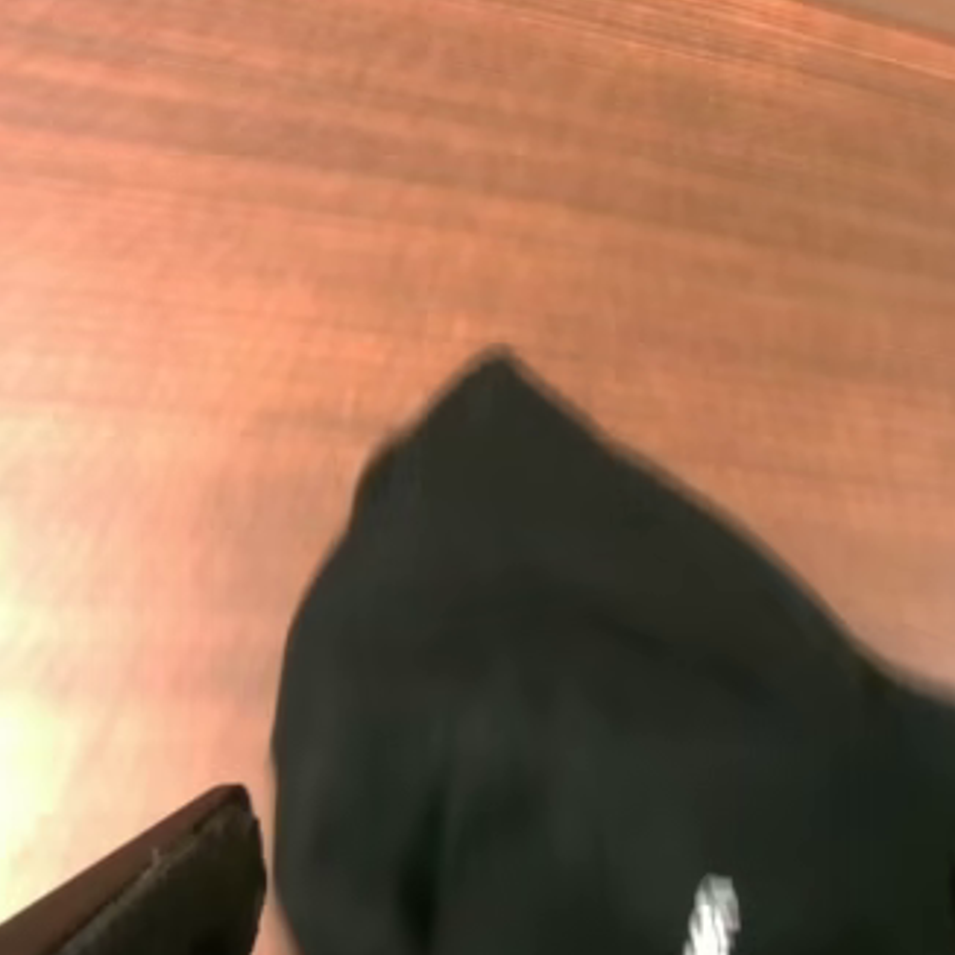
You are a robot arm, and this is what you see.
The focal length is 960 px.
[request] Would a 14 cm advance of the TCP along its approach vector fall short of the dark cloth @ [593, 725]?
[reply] no
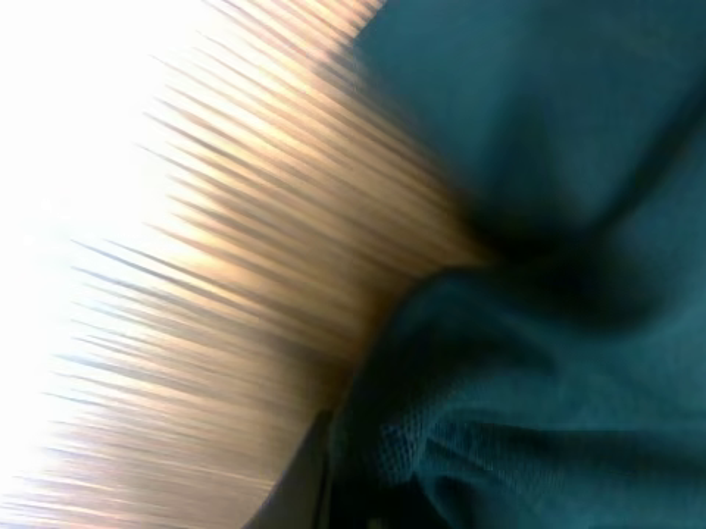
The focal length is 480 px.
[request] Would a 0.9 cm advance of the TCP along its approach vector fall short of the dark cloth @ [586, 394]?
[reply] yes
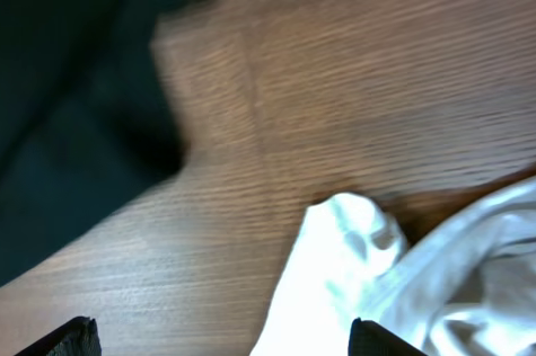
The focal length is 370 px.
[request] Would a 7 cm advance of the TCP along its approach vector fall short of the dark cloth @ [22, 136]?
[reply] yes
